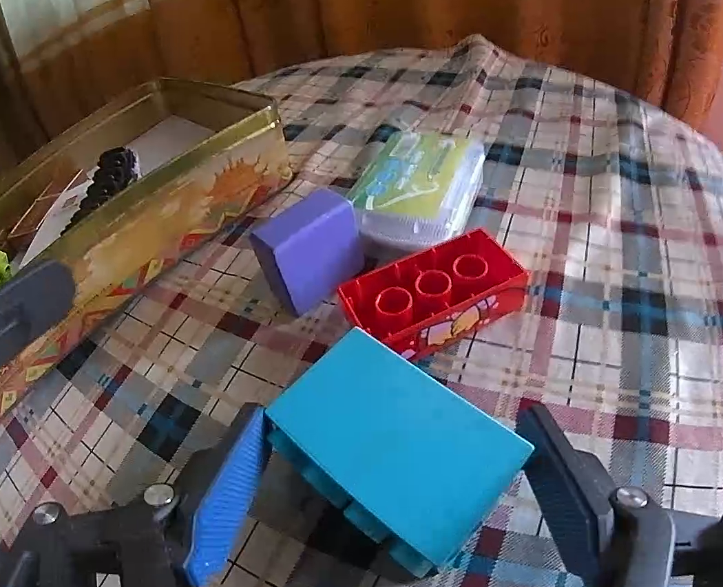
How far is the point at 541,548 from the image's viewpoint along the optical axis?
9.7 cm

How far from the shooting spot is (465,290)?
14.8 centimetres

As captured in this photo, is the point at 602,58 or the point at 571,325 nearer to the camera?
the point at 571,325

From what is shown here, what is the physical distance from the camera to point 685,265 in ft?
0.501

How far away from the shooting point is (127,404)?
15.9 centimetres

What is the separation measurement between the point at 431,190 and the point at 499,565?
0.482ft

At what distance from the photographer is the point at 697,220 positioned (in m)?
0.167

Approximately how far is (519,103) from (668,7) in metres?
0.347

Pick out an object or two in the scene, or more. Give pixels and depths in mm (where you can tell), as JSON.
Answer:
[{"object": "clear lidded case", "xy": [423, 184]}, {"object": "plaid cloth", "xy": [663, 252], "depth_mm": 162}, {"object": "purple block", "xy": [309, 249], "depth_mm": 159}, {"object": "red brick", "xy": [434, 288], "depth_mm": 152}, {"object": "teal block", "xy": [399, 461], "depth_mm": 97}]

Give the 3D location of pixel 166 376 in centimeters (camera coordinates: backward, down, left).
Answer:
(-16.6, 3.5, 8.4)

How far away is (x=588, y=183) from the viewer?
20.4 centimetres

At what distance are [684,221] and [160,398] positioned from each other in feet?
0.865

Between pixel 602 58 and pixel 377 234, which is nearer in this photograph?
pixel 377 234

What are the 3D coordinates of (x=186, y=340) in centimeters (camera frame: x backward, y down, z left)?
(-17.8, 2.1, 7.9)

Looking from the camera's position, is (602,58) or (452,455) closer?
(452,455)

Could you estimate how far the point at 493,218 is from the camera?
0.654 ft

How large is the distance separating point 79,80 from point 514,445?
1336 millimetres

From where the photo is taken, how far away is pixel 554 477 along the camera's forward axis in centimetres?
8.2
